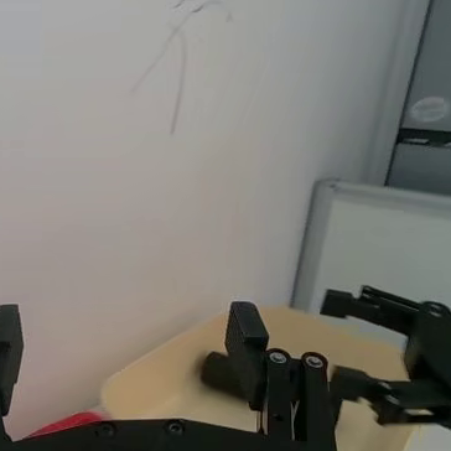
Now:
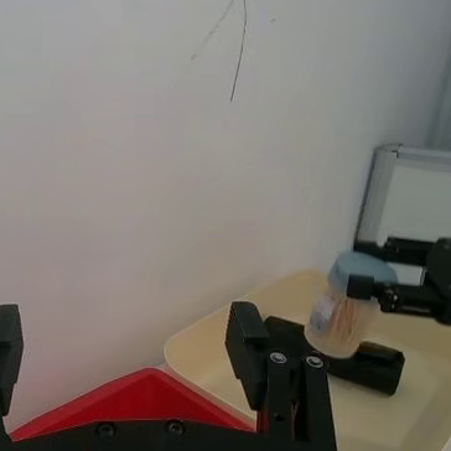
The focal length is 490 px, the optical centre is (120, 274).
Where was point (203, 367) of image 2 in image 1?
[143, 408]
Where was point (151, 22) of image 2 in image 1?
[84, 53]
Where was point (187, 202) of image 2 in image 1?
[125, 237]
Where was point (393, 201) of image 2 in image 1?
[332, 235]
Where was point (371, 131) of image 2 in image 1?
[309, 167]
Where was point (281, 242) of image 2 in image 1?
[224, 276]
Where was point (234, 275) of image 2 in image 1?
[176, 311]
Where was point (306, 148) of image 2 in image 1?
[247, 182]
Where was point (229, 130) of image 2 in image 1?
[168, 164]
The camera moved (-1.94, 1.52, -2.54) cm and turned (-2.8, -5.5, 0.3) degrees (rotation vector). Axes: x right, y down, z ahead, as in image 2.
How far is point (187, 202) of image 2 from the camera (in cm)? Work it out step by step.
In image 1: (125, 237)
Lens distortion: small
Corrected for the turn = (125, 237) rotated by (2.8, 5.5, -0.3) degrees = (172, 212)
Parallax in x = 172 - 187 = -15 px
Pixels from centre = 172 - 120 = 52 px
Depth = (focal length × move right - pixels from centre × move ahead) / parallax = (490 × (-1.94) - 52 × (-2.54)) / (-15) = (-950.6 - (-132.08)) / (-15) = -818.52 / (-15) = 54.6 cm
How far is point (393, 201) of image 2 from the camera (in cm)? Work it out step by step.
In image 1: (332, 235)
Lens distortion: small
Corrected for the turn = (332, 235) rotated by (2.8, 5.5, -0.3) degrees = (392, 207)
Parallax in y = 207 - 201 = 6 px, too small to triangulate
Estimated depth ≈ 82.4 cm
